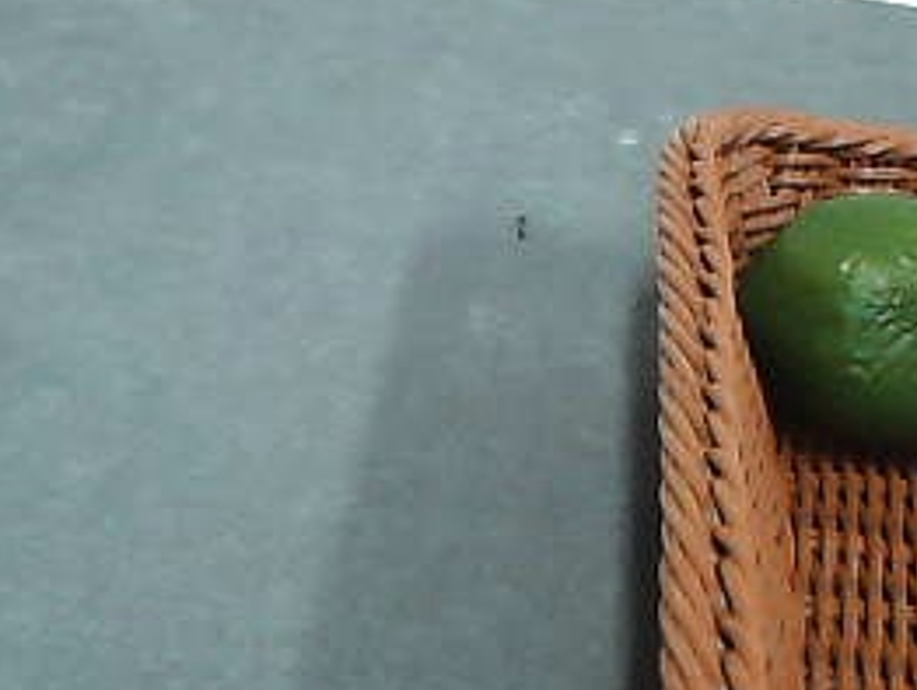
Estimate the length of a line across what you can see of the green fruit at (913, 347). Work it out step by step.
True span ≈ 5.7 cm
Edge pixels: (913, 197), (913, 453)
Span in the image = 453 − 197 = 256 px
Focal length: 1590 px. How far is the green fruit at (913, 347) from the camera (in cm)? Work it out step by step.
Depth = focal length × true span / span in the image = 1590 × 5.7 / 256 = 35.4 cm
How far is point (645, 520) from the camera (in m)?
0.355
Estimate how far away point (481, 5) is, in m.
0.641
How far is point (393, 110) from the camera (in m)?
0.534
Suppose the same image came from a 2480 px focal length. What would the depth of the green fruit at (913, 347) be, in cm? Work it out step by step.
Depth = focal length × true span / span in the image = 2480 × 5.7 / 256 = 55.2 cm
